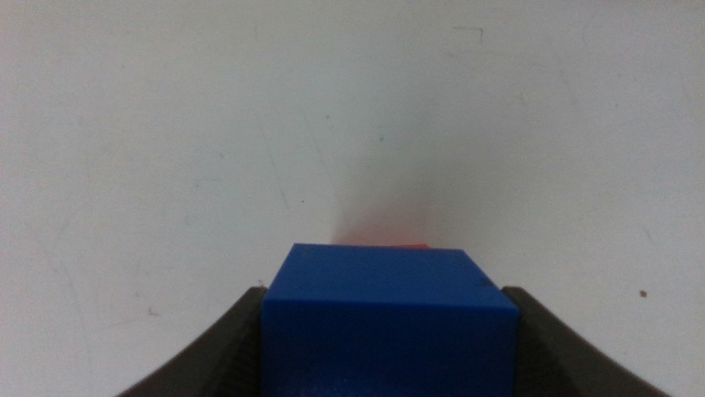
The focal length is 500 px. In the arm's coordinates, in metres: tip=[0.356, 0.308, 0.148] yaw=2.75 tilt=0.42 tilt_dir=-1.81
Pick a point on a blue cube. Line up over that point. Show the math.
Blue cube: pixel (384, 320)
Spot straight below the gripper: (380, 330)
Offset right in the picture ~ 0.001 m
Offset up in the picture ~ 0.002 m
Picture right, in the arm's axes = (cos(yaw), sin(yaw)) = (cos(2.75), sin(2.75)) = (-0.924, 0.382)
Picture up, in the arm's axes = (-sin(yaw), cos(yaw)) = (-0.382, -0.924)
Move = offset right * picture right + offset up * picture up = 0.001 * (-0.924, 0.382) + 0.002 * (-0.382, -0.924) = (-0.002, -0.001) m
Goal = tip + move = (0.356, 0.308) + (-0.002, -0.001) = (0.354, 0.307) m
Length of the move = sqrt((-0.002)**2 + (-0.001)**2) = 0.002 m
Lined up before the move (within 0.02 m)? 0.002 < 0.02, so yes
